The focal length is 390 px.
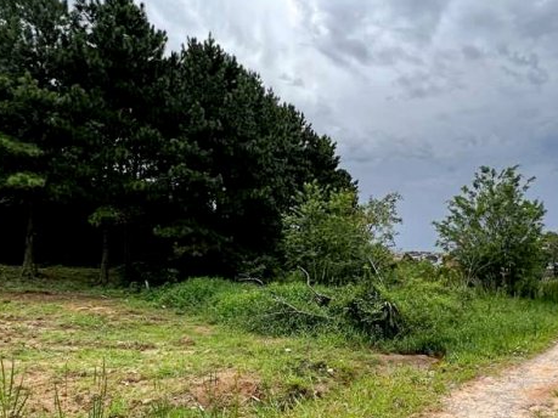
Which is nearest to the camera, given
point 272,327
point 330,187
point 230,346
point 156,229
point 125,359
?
point 125,359

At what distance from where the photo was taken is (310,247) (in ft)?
38.7

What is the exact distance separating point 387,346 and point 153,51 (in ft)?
36.0

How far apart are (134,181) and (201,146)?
2.35 metres

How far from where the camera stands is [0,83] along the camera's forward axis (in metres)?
11.6

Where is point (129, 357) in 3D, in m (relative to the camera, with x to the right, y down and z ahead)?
(-1.90, 1.95, 5.19)

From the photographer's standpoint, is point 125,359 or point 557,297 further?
point 557,297

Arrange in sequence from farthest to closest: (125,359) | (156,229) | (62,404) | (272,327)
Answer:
(156,229) → (272,327) → (125,359) → (62,404)

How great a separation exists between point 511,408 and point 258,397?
8.57 ft

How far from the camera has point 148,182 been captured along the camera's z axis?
39.4 feet

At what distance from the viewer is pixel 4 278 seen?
12.5 metres

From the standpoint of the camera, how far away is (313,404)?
3.94 m

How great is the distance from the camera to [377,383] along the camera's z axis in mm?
4508

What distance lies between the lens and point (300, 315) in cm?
744

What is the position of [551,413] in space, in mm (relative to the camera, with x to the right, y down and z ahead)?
(2700, 2028, 3514)

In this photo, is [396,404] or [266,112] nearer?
[396,404]

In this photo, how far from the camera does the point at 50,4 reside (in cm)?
1285

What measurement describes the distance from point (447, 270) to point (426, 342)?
8463 millimetres

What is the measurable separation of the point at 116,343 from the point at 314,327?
326 centimetres

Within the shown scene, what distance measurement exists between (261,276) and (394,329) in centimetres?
698

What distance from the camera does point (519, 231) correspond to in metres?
14.4

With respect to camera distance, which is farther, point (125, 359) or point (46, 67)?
point (46, 67)

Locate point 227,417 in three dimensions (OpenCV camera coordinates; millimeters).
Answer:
(-440, 1887, 3473)
